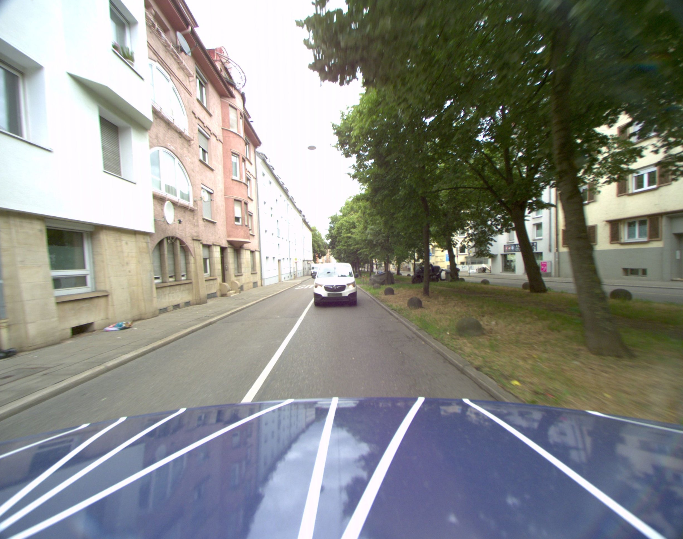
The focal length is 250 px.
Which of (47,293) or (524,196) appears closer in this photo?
(47,293)

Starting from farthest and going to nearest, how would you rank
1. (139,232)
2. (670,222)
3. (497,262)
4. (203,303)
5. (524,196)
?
(497,262) → (670,222) → (203,303) → (524,196) → (139,232)

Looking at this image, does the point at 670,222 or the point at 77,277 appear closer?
the point at 77,277

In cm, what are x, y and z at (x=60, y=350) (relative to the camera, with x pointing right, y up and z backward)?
(-645, -185, -567)

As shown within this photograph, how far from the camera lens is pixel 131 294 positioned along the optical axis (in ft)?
26.3

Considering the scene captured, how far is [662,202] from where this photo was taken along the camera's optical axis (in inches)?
576

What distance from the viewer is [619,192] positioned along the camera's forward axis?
54.7 feet

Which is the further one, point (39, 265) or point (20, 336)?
point (39, 265)

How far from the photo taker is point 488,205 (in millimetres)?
12963

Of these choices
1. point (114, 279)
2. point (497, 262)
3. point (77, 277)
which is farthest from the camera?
point (497, 262)

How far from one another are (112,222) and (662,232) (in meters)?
25.7

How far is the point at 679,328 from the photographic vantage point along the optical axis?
5010 mm

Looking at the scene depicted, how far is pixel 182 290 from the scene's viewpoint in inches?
426

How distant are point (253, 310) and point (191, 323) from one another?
10.3 feet

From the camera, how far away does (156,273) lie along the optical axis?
957 cm

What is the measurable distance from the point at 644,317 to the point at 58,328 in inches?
534

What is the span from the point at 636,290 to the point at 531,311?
10.8 metres

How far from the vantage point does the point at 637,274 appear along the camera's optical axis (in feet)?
53.2

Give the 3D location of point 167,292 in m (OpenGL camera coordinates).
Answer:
(-6.90, -0.92, -9.88)

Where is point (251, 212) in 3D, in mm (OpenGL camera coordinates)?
(-7958, 5040, -22242)

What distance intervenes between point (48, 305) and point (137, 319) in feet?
9.20

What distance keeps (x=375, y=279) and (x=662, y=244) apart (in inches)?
643

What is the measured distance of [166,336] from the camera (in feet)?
22.0
